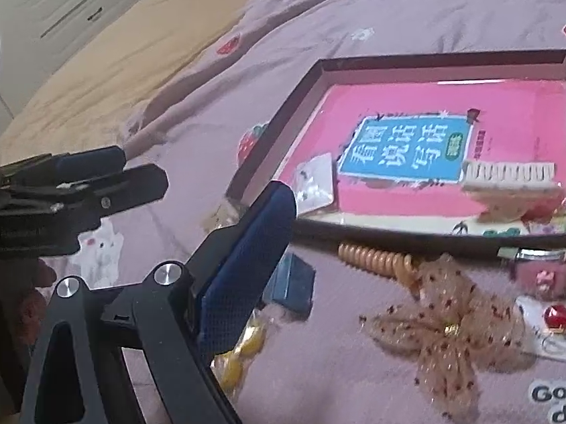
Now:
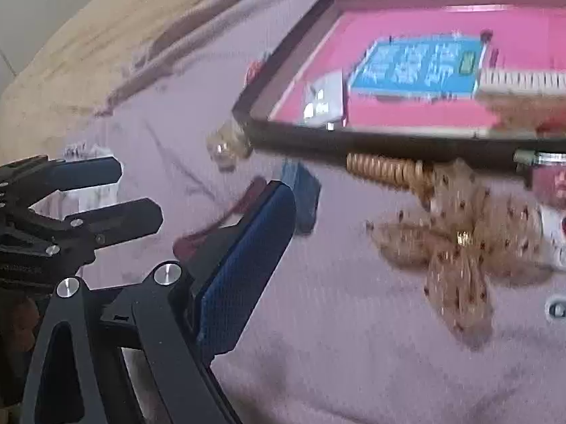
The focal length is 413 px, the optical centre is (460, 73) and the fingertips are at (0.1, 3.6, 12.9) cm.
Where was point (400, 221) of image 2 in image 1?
[391, 314]
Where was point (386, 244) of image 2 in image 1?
[378, 336]
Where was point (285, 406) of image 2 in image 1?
out of view
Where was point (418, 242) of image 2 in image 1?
[408, 334]
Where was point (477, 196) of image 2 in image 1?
[463, 292]
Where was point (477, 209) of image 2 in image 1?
[463, 304]
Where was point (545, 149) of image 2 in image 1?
[528, 246]
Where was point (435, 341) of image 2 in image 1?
[427, 422]
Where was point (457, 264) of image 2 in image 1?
[444, 355]
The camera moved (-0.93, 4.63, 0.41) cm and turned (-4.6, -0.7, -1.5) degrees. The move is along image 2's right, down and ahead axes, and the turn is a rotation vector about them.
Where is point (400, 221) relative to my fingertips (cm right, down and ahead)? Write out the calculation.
Match in image 1: (391, 314)
Lens distortion: too large to triangulate
Estimated depth ~ 24.8 cm
Right of the camera ~ -3.8 cm
Down from the camera ~ 9.4 cm
Offset = (right, down, depth) - fingertips = (-3.8, 9.4, 24.8) - (0.1, 3.6, 12.9) = (-3.9, 5.8, 11.9) cm
Would closing now pinch that exact spot? no
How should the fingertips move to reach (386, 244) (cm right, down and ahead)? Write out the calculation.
Match in image 1: (378, 336)
Lens distortion: too large to triangulate
Estimated depth ~ 23.9 cm
Right of the camera ~ -4.6 cm
Down from the camera ~ 10.7 cm
Offset = (right, down, depth) - fingertips = (-4.6, 10.7, 23.9) - (0.1, 3.6, 12.9) = (-4.7, 7.1, 11.0) cm
Would closing now pinch that exact spot? no
